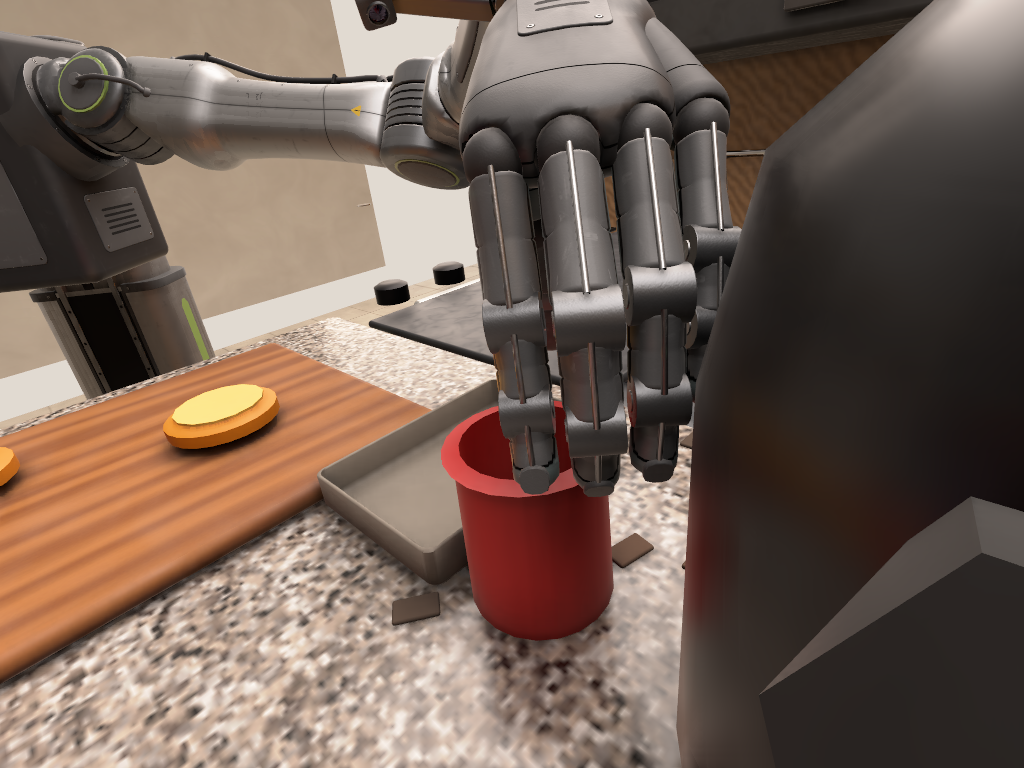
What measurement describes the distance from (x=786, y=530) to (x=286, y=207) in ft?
16.115

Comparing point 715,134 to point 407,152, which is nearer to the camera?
point 715,134

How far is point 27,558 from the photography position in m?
0.338

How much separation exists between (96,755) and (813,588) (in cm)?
30.9

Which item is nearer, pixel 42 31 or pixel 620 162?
pixel 620 162

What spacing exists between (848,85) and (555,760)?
0.798 ft

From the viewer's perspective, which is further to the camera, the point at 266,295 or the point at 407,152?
the point at 266,295

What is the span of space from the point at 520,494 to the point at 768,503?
0.140 m

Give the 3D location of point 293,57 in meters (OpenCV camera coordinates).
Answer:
(-1.697, -2.536, 4.146)

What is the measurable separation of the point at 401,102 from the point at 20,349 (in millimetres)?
4181

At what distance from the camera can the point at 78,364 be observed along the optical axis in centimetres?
98.2

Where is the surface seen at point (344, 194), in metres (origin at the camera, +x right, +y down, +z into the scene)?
(-1.476, -1.670, 4.704)

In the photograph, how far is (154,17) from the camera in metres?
3.493

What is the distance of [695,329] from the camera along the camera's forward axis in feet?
0.550

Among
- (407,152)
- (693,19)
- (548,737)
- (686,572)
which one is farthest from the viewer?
(693,19)

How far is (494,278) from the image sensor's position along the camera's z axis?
173 millimetres

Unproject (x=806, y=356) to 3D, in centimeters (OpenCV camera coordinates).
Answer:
(4.7, -0.4, 8.6)

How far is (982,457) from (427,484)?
0.353 meters

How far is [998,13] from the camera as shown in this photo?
74 millimetres

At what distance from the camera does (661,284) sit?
0.152 m

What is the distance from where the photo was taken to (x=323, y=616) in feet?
0.967

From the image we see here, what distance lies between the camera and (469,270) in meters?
4.659

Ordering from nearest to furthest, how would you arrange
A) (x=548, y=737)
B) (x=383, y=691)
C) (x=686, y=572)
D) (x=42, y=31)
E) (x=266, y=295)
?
(x=686, y=572)
(x=548, y=737)
(x=383, y=691)
(x=42, y=31)
(x=266, y=295)
